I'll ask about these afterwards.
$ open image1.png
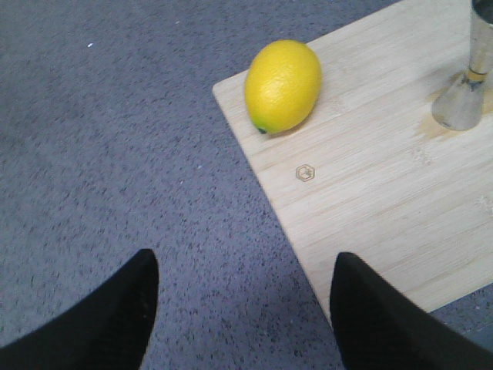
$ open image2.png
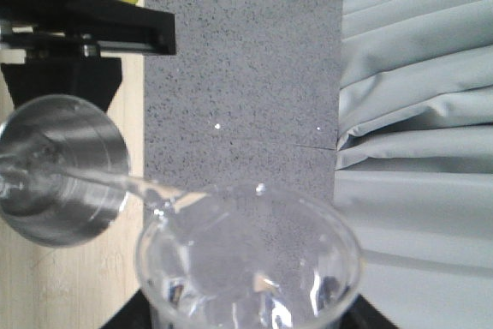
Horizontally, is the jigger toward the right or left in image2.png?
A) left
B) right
A) left
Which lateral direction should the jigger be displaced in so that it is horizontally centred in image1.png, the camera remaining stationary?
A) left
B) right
A) left
